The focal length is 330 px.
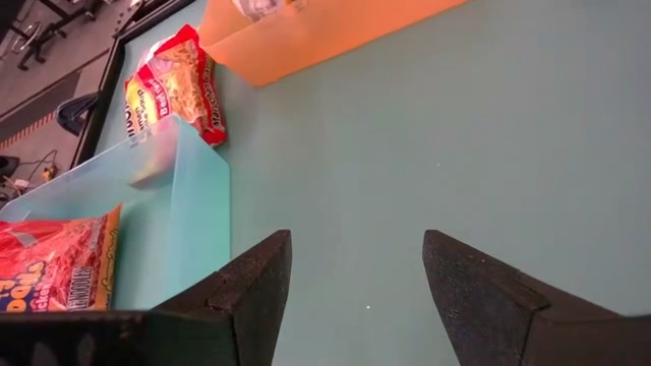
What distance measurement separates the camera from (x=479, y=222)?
194 mm

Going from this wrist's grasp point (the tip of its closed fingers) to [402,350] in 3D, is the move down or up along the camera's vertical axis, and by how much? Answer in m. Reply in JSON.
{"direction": "down", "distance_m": 0.073}

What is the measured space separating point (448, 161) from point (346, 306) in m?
0.115

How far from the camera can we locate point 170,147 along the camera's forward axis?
0.983 ft

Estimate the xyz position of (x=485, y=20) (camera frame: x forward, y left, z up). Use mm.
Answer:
(247, -119, 126)

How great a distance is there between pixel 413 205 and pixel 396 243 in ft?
0.089

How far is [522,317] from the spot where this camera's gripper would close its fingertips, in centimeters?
5.6

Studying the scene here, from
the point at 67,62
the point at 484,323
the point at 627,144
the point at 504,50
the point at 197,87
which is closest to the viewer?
the point at 484,323

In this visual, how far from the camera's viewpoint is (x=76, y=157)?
1.411 feet

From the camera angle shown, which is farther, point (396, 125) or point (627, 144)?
point (396, 125)

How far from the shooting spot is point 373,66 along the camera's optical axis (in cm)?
27.8

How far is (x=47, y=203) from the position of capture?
0.333 m

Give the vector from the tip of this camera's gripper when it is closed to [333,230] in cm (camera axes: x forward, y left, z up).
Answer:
(12.5, 0.7, -1.2)

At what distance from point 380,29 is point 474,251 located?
0.814 feet

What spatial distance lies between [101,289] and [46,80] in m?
4.207

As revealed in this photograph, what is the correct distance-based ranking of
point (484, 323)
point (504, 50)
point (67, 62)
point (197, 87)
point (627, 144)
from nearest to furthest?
point (484, 323), point (627, 144), point (504, 50), point (197, 87), point (67, 62)

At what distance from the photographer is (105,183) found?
324 millimetres

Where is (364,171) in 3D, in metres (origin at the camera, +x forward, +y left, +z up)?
(0.242, -0.027, 0.011)

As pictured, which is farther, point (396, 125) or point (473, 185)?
point (396, 125)

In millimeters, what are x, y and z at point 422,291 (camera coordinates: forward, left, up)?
(193, -55, -61)

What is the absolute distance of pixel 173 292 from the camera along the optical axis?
0.642 feet

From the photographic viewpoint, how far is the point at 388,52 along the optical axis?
27.8 centimetres

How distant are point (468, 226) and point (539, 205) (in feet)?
0.129

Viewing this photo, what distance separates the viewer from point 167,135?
0.287 metres

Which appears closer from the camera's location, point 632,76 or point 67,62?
point 632,76

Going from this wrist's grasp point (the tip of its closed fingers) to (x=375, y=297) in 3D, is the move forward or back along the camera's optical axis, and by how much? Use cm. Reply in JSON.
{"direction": "forward", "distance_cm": 9.3}

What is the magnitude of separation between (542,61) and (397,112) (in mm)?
99
